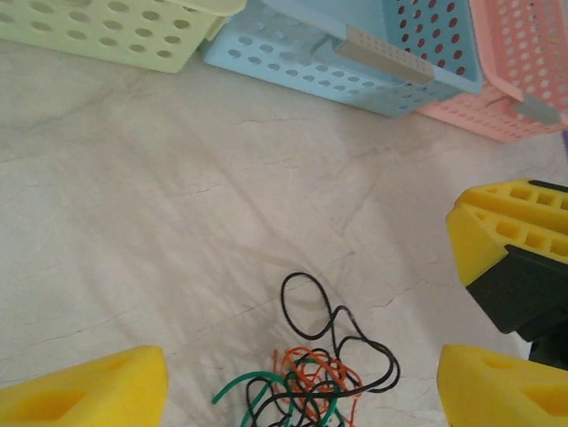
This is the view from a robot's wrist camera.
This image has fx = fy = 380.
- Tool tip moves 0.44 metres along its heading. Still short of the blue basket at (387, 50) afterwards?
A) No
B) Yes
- A) No
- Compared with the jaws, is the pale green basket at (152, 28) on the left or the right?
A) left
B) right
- A) left
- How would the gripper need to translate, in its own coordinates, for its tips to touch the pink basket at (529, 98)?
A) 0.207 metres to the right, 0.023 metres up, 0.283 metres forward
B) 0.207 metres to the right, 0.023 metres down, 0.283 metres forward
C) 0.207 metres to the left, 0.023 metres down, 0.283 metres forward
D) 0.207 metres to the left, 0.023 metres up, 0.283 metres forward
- A) 0.207 metres to the right, 0.023 metres up, 0.283 metres forward
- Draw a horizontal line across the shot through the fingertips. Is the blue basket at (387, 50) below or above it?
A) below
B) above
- B) above
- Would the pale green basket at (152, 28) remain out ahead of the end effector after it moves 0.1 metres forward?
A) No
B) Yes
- B) Yes
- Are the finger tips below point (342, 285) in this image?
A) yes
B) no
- A) yes
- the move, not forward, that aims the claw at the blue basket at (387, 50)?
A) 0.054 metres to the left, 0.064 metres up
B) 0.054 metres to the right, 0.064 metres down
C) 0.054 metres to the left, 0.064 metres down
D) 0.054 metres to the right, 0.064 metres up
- D) 0.054 metres to the right, 0.064 metres up
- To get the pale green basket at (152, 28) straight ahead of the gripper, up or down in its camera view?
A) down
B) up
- B) up
